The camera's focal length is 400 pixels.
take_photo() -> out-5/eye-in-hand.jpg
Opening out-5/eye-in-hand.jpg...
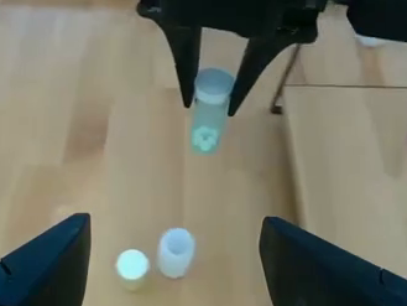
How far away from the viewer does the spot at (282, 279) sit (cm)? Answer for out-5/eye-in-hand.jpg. 9.5
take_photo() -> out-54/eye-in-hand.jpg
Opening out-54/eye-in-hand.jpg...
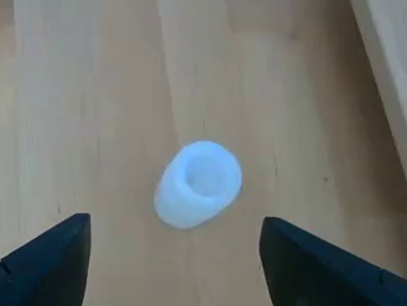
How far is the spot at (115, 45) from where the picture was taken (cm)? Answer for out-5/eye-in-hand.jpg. 55.4
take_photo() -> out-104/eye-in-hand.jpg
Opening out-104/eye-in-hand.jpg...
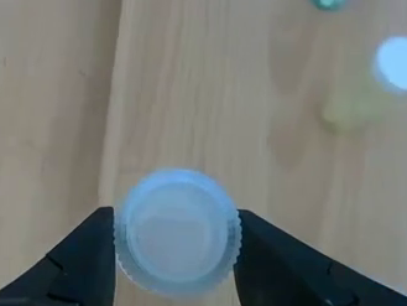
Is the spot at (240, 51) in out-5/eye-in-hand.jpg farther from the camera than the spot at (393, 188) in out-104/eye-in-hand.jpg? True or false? True.
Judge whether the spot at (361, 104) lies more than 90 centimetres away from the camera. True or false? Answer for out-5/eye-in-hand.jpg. False.
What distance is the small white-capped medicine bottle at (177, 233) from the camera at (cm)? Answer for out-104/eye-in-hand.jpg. 9.9
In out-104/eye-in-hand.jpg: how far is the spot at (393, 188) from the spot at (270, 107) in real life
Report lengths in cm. 8.4
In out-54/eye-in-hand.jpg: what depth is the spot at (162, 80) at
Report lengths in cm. 25.2
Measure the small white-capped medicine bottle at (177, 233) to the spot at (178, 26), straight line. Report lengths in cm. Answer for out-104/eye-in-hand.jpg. 18.0
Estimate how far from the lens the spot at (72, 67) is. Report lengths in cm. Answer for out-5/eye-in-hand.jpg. 52.4
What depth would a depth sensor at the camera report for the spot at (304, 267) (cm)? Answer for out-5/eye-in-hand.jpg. 8.5
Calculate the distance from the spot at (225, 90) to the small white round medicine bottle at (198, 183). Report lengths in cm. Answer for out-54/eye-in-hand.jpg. 10.2
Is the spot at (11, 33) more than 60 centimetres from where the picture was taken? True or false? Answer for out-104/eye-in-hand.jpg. False.
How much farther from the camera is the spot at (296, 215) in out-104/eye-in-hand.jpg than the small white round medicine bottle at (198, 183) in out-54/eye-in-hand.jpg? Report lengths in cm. 5.6
